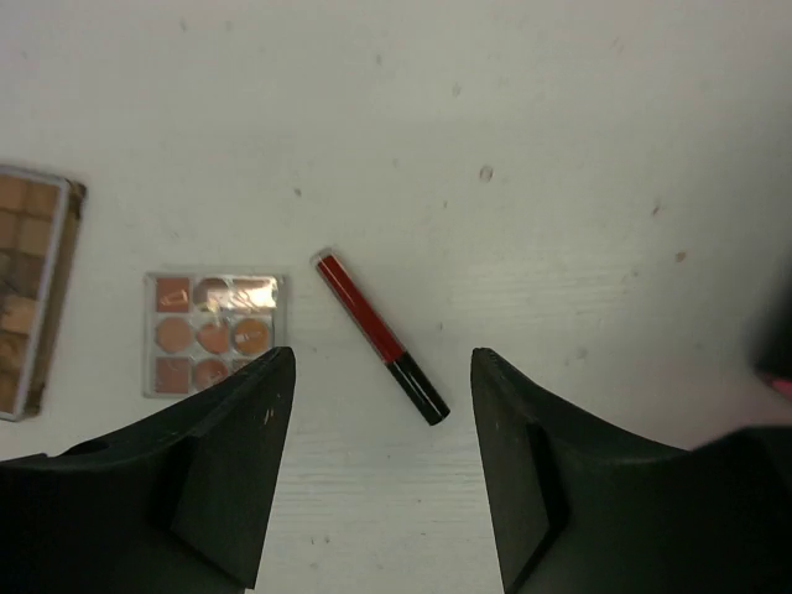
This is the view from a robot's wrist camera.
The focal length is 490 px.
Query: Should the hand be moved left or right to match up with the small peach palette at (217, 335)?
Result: The small peach palette at (217, 335)? left.
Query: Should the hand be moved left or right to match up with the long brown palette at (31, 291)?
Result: The long brown palette at (31, 291)? left.
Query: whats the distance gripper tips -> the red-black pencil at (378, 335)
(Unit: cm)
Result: About 9.5 cm from the red-black pencil at (378, 335).
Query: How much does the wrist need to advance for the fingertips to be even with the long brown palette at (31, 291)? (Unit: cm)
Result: 8.1 cm in the pointing direction.
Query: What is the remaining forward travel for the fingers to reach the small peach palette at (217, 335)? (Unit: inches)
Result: 2.5 in.
